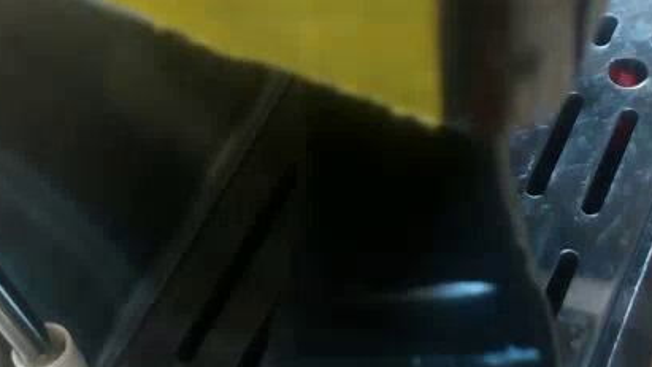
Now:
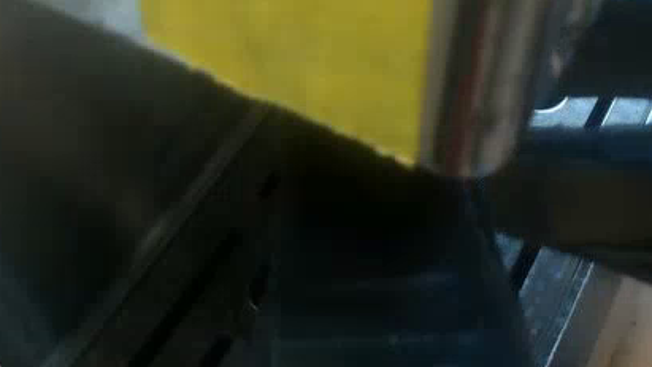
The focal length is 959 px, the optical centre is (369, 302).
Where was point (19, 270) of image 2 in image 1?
[76, 230]
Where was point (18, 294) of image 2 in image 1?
[78, 254]
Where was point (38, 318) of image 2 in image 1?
[103, 275]
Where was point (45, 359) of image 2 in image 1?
[116, 316]
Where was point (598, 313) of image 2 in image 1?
out of view
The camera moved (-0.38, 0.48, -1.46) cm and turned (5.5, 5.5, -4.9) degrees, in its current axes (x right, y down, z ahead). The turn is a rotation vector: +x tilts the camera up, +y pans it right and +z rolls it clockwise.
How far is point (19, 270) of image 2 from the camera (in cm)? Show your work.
In image 1: (76, 230)
Lens distortion: small
With the camera's turn undone = (76, 230) rotated by (-5.5, -5.5, 4.9) degrees = (-23, 292)
Parallax in x = -23 - 19 = -42 px
Pixels from centre = -23 - 369 = -392 px
Depth = (focal length * move right - pixels from centre * move ahead) / parallax = (959 * (-0.38) - (-392) * (-1.46)) / (-42) = (-364.42 - 572.32) / (-42) = -936.74 / (-42) = 22.3 cm
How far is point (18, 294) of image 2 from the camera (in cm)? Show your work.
In image 1: (78, 254)
Lens distortion: small
With the camera's turn undone = (78, 254) rotated by (-5.5, -5.5, 4.9) degrees = (-24, 316)
Parallax in x = -24 - 18 = -42 px
Pixels from centre = -24 - 369 = -393 px
Depth = (focal length * move right - pixels from centre * move ahead) / parallax = (959 * (-0.38) - (-393) * (-1.46)) / (-42) = (-364.42 - 573.78) / (-42) = -938.2 / (-42) = 22.3 cm
